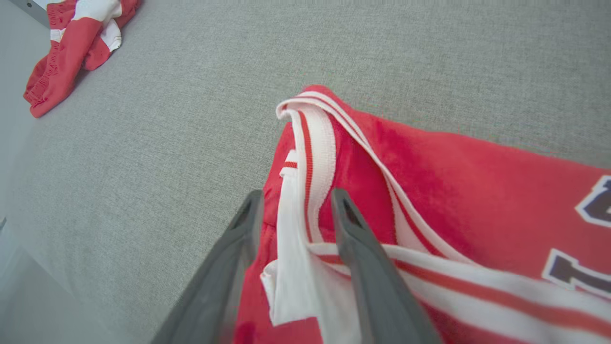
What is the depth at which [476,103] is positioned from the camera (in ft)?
0.460

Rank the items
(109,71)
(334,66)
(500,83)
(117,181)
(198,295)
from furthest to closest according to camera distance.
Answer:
(109,71), (117,181), (334,66), (500,83), (198,295)

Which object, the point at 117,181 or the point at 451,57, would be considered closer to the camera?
the point at 451,57

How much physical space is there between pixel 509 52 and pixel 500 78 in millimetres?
23

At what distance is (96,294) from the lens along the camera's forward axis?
215 mm

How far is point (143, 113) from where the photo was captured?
0.771 ft

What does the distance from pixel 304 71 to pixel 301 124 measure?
0.269 ft

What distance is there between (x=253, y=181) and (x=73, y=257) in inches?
9.10

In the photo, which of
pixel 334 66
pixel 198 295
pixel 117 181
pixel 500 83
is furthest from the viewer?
pixel 117 181

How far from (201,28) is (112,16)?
17.1 cm

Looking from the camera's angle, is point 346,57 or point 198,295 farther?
point 346,57

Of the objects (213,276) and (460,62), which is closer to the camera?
(213,276)

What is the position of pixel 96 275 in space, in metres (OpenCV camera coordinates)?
(-0.204, 0.085, 0.218)

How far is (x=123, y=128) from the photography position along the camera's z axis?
0.790 feet

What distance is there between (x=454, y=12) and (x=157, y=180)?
276mm

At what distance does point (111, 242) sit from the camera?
214 mm

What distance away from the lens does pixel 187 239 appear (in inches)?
7.12

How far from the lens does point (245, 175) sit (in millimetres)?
175

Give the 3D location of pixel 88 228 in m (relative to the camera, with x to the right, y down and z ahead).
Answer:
(-0.224, 0.041, 0.232)

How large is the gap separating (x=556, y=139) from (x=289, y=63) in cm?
18.6

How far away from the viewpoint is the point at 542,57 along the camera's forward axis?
0.138 metres

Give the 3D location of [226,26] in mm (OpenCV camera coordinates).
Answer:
(-82, -169, 238)

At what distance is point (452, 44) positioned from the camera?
0.520 feet
